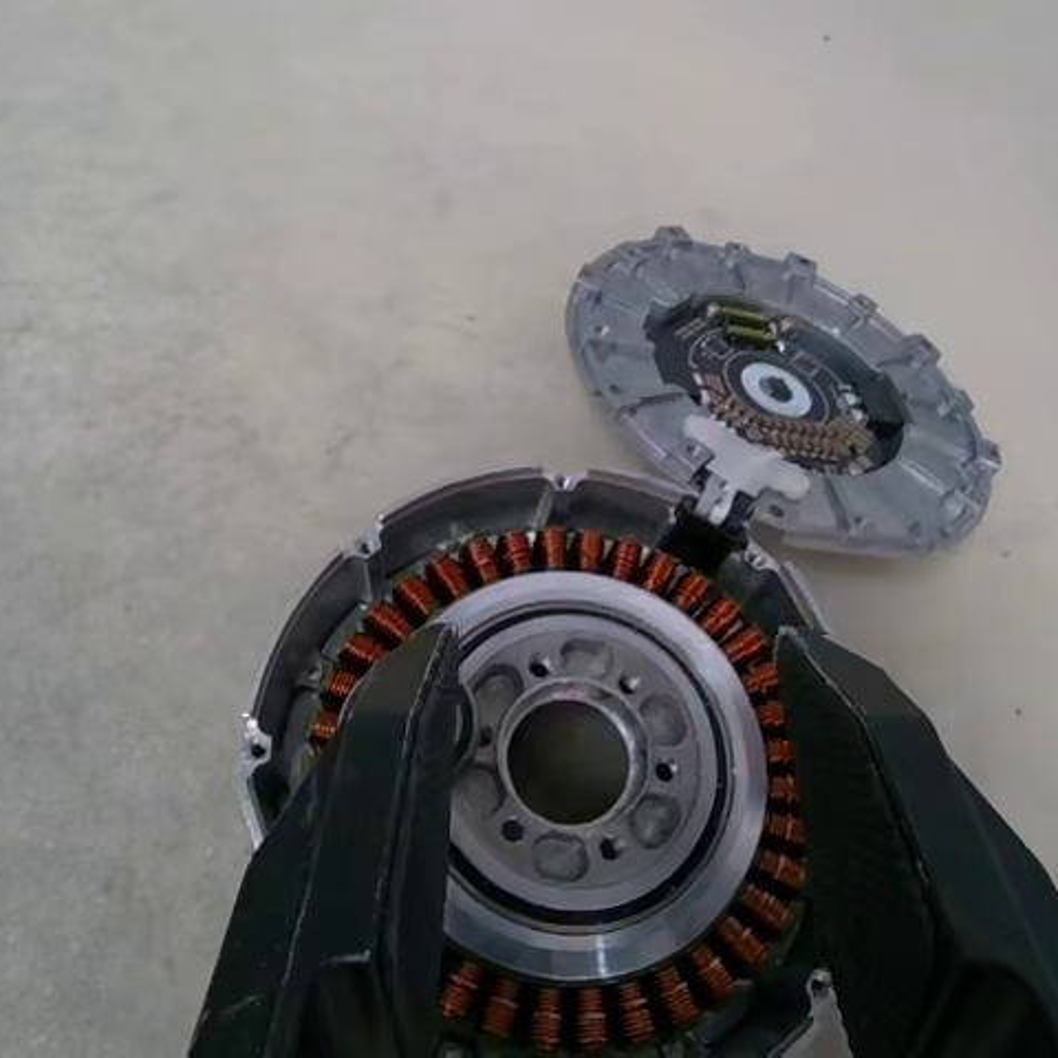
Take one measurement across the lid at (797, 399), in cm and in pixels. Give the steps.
True size ≈ 7.9 cm
Edges: (574, 282), (988, 499)
Size in pixels = √((988 - 574)² + (499 - 282)²) = 467 px
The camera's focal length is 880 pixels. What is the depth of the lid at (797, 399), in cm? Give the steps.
Depth = focal length · true size / size in pixels = 880 · 7.9 / 467 = 14.9 cm
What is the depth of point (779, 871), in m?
0.106
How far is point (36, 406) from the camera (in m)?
0.145
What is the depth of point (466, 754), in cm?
10.9
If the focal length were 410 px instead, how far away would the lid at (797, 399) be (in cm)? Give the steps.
Depth = focal length · true size / size in pixels = 410 · 7.9 / 467 = 6.9 cm
